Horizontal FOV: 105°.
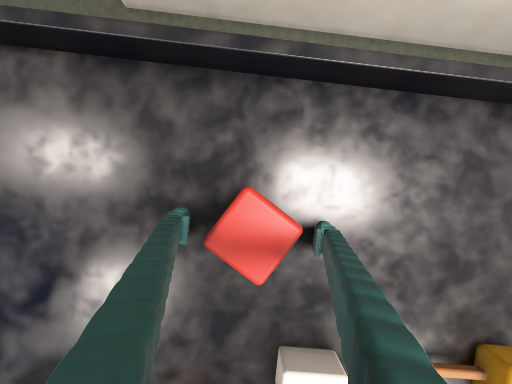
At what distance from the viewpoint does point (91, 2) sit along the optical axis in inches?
44.85

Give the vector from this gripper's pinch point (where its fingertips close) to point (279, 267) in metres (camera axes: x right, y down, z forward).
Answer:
(0.042, 0.060, 0.005)

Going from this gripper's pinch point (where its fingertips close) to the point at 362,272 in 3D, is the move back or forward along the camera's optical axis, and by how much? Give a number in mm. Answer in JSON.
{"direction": "back", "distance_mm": 163}

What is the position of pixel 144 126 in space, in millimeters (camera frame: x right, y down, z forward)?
(-164, -96, 288)

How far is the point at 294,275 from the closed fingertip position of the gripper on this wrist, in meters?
0.098

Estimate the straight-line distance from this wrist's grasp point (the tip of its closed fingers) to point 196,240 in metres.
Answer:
0.086

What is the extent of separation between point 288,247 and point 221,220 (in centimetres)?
8.5

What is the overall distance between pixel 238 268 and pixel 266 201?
85mm

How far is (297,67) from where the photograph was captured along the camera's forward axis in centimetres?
26.1

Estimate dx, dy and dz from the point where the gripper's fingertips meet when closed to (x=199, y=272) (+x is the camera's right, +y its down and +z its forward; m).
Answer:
(-0.081, 0.066, 0.003)

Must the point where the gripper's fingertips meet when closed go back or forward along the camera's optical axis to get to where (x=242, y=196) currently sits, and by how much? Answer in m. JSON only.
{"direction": "back", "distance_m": 0.071}

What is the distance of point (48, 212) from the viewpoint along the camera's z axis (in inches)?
11.44

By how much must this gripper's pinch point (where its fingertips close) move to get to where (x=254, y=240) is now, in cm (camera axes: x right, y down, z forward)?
(0.4, 0.0, -6.8)

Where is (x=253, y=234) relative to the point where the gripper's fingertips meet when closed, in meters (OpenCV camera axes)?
(0.003, -0.007, -0.069)

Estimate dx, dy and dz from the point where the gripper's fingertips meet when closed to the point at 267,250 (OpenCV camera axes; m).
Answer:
(0.019, 0.012, -0.068)

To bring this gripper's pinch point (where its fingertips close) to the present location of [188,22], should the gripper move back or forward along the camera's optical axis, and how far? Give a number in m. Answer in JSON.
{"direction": "forward", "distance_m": 0.860}

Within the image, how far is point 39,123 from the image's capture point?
11.20 inches

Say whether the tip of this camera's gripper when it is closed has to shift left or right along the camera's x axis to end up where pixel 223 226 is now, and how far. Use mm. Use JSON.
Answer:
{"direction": "left", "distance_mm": 32}

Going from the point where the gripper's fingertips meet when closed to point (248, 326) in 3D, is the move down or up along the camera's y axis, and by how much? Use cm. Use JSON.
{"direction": "down", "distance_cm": 15.3}
